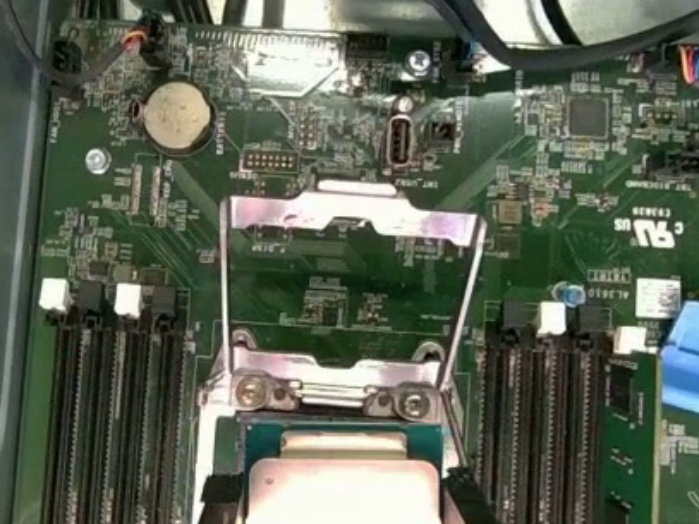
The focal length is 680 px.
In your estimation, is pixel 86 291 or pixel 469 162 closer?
pixel 86 291

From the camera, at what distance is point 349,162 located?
0.203m

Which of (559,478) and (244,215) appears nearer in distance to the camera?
(244,215)

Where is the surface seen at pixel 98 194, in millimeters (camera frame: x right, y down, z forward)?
(-75, -20, 198)

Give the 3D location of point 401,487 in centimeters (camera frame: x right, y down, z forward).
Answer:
(1.1, 4.8, 15.0)

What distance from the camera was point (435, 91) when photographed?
0.673 ft

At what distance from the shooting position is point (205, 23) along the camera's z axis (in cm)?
21.2

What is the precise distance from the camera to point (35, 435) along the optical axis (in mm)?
193

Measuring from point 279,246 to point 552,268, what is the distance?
8.1 cm

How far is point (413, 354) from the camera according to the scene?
202 millimetres

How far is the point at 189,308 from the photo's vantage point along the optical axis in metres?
0.199

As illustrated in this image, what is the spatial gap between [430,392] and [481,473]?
28mm

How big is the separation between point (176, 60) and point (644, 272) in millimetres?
154

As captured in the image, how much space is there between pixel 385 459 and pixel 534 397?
0.214 ft

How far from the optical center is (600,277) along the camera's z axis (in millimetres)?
206

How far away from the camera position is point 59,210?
19.7 centimetres

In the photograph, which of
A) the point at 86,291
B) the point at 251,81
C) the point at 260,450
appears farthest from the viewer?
the point at 251,81

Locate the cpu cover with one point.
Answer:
[349,217]
